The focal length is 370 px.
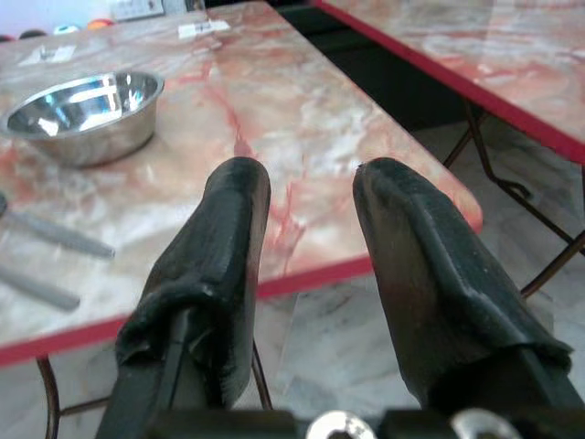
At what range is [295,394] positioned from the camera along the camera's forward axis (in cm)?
87.7

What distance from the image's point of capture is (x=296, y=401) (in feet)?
2.835

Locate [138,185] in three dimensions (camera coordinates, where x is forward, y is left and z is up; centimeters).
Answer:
(28.3, 11.9, 2.2)

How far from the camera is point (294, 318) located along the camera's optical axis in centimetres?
107.0

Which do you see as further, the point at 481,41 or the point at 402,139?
the point at 481,41

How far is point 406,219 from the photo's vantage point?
68mm

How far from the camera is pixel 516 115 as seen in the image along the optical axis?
0.326 metres

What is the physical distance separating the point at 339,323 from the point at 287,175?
33.58 inches

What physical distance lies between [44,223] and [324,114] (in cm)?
24.8

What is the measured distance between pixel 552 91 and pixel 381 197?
360 millimetres

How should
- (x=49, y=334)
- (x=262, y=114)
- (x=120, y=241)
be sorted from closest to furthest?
(x=49, y=334) < (x=120, y=241) < (x=262, y=114)

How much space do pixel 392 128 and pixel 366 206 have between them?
24.9 centimetres

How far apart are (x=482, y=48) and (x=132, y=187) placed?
444mm

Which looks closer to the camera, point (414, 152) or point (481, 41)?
point (414, 152)

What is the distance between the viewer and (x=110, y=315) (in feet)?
0.617

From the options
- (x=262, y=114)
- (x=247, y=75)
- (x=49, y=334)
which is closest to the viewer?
(x=49, y=334)

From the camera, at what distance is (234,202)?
2.75 inches

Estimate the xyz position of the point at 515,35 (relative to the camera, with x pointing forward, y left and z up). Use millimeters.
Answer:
(502, -304, 243)

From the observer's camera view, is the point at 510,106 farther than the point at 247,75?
No

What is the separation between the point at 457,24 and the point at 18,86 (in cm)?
66.4

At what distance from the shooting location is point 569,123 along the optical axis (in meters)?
0.290

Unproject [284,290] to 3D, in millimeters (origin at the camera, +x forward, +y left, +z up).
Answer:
(207, 4, -43)

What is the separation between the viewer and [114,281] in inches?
8.06
